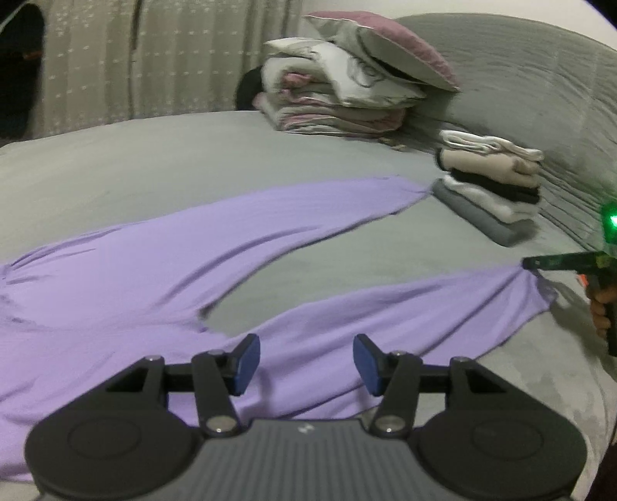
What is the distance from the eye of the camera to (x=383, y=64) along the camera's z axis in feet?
2.334

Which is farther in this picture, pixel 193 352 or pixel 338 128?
pixel 338 128

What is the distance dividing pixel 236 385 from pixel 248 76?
1992 mm

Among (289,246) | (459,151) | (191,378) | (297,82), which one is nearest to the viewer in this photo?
(191,378)

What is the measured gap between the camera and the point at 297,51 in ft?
2.787

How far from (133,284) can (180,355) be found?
0.093 metres

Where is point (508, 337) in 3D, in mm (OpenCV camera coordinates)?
(196, 64, 224)

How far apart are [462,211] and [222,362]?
501 mm

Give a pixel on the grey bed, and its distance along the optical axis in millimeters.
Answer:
(135, 153), 545 millimeters

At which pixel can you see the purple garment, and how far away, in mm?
(162, 278), 233 mm

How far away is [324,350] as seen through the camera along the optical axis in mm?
197

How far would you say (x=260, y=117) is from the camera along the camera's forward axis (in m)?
1.080

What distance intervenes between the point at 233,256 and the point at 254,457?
0.241 m

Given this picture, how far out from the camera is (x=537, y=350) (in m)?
0.212

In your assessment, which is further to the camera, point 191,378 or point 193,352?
point 193,352

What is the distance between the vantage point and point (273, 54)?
1013mm

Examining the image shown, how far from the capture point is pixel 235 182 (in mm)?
437

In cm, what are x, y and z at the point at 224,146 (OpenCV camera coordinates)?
(-19.5, -30.1, 62.8)

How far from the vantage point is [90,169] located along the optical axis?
1.510ft
